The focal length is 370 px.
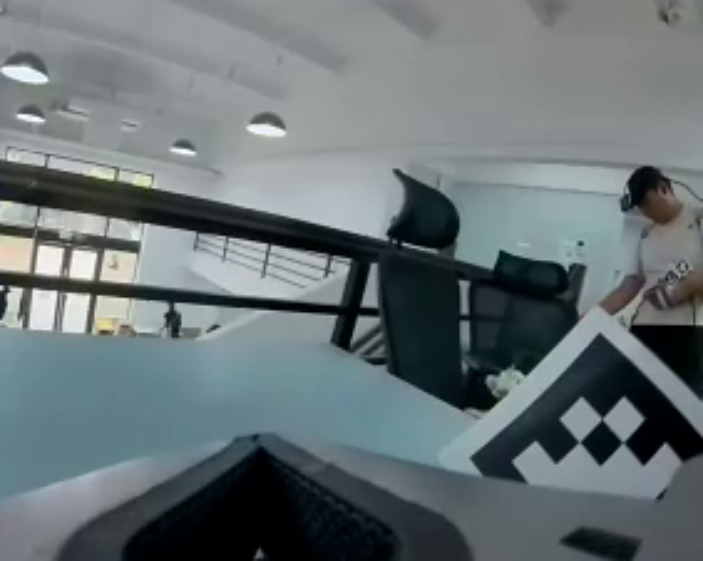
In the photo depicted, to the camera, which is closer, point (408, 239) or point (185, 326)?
point (408, 239)

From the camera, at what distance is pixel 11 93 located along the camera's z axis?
13.215 feet

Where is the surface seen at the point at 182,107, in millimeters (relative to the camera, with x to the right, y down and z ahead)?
(-2938, -3325, 6113)

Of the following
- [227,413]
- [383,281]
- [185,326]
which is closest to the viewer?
[227,413]

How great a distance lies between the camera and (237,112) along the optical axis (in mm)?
6603

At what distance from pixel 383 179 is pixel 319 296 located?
270.0 centimetres

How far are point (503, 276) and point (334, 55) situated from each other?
4.755m

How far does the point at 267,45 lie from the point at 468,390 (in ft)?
16.844

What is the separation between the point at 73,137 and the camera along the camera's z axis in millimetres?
5256

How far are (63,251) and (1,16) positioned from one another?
4.710 m

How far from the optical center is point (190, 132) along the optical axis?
6443mm

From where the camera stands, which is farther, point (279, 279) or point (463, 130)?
point (279, 279)

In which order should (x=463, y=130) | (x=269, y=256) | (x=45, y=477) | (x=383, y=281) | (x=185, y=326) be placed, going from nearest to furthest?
1. (x=45, y=477)
2. (x=383, y=281)
3. (x=463, y=130)
4. (x=269, y=256)
5. (x=185, y=326)

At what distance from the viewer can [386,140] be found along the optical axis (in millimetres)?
5155

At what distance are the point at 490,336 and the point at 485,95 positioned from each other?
3588mm

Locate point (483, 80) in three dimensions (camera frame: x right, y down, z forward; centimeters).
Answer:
(167.0, -220.2, 431.9)

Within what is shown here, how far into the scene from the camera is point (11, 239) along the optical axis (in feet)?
16.388

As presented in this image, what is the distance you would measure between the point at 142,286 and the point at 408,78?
202.79 inches

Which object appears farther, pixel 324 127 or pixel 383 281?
pixel 324 127

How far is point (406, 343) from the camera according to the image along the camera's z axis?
35.61 inches

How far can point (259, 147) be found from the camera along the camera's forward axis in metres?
6.741

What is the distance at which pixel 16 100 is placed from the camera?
4.140 metres

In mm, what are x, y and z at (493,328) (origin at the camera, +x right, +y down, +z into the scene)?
(608, 204, 1728)
